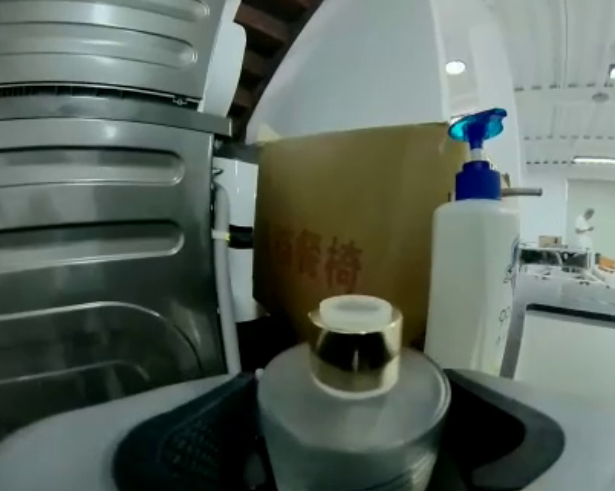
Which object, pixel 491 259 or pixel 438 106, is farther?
pixel 438 106

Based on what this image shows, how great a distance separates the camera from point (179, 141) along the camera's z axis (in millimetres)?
298

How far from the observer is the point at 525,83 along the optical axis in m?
1.774

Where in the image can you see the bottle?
(352, 444)

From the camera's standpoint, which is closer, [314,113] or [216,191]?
[216,191]

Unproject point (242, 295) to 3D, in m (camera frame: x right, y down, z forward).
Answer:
(-0.291, 0.220, 1.007)

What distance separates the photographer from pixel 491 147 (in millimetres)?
1224

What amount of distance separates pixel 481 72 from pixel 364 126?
1210 millimetres

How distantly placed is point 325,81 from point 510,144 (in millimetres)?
1267

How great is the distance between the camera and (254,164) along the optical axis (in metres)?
1.049

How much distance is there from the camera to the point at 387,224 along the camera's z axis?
0.324 meters

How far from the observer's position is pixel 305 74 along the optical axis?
1.401 meters

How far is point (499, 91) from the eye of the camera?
1133 millimetres

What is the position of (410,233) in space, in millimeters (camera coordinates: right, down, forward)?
(142, -19, 299)

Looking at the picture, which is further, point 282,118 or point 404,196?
point 282,118

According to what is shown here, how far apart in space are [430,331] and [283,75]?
2022 mm

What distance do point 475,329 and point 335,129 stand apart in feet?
4.263

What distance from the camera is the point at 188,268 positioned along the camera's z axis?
32.1 cm
